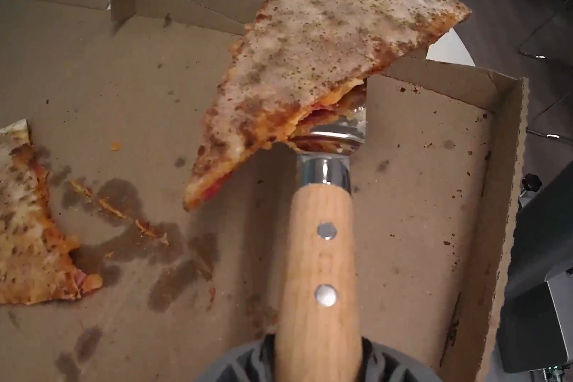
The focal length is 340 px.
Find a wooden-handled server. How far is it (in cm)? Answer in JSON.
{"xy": [318, 338], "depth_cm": 10.3}
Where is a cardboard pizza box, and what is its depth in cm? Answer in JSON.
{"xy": [130, 72], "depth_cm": 30.8}
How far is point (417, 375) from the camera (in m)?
0.092
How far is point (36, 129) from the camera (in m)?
0.279
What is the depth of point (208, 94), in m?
0.296
